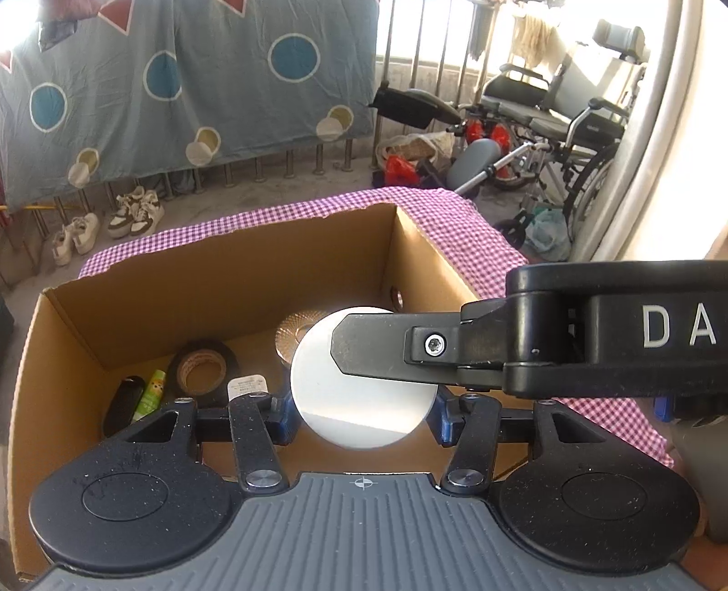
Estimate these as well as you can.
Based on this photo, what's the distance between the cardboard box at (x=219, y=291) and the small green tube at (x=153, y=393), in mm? 103 millimetres
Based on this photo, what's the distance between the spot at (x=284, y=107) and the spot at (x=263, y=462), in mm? 1439 millimetres
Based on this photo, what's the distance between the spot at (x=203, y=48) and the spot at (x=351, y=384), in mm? 1389 millimetres
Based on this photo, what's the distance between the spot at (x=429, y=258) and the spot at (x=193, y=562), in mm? 239 millimetres
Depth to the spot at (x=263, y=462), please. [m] 0.068 metres
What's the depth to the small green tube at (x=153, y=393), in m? 0.235 metres
